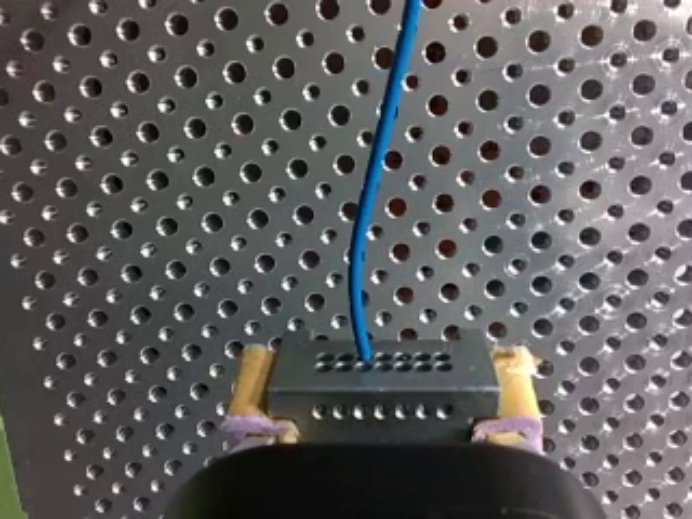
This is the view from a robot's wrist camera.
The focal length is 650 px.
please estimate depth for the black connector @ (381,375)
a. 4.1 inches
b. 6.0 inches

a

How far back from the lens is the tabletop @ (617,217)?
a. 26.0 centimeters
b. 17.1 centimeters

a

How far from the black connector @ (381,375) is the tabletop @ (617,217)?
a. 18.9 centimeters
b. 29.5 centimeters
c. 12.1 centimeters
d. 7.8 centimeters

a

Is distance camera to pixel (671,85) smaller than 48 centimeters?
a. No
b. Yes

b

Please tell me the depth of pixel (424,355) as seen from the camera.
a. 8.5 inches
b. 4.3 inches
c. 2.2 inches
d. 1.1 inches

b

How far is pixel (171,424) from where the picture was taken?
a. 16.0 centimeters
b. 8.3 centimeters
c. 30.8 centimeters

c

